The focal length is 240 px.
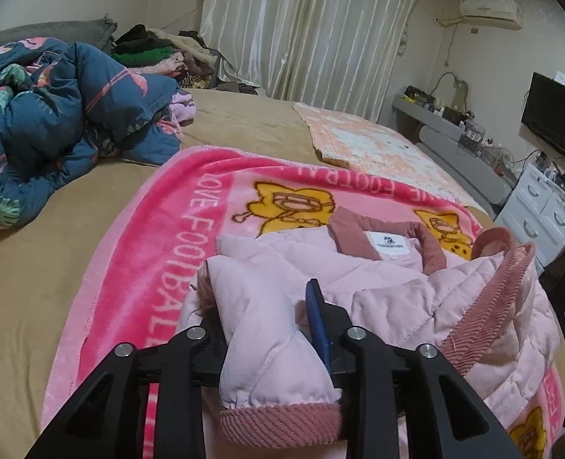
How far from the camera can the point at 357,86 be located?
2.27 meters

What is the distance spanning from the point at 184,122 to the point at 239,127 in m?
0.20

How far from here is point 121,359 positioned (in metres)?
0.06

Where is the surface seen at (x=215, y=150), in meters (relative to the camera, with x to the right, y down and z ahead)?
(-0.156, -0.187, 0.531)

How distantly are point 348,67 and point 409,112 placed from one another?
81.9 cm

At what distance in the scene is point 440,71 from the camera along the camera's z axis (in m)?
1.95

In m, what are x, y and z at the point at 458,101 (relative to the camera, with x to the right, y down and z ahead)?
(1.897, -1.364, 1.800)

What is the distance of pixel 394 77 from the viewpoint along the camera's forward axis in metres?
2.20

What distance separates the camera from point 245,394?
63 millimetres

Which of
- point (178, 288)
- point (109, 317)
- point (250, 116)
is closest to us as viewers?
point (109, 317)

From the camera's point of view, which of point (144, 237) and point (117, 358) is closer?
point (117, 358)

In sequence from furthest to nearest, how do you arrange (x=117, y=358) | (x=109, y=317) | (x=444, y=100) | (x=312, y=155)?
1. (x=444, y=100)
2. (x=312, y=155)
3. (x=109, y=317)
4. (x=117, y=358)

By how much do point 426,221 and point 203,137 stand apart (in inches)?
26.70

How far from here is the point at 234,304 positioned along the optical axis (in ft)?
0.30

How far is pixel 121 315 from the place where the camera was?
0.713 feet

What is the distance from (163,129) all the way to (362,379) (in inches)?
27.41

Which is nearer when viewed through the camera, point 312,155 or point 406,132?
point 312,155

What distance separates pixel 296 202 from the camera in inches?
18.80

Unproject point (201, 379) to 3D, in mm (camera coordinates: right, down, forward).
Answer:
(-27, 51, 67)

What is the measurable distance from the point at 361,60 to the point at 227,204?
2614mm

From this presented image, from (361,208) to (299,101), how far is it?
2281 mm

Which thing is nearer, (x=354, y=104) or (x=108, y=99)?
(x=108, y=99)

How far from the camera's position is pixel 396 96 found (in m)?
2.35
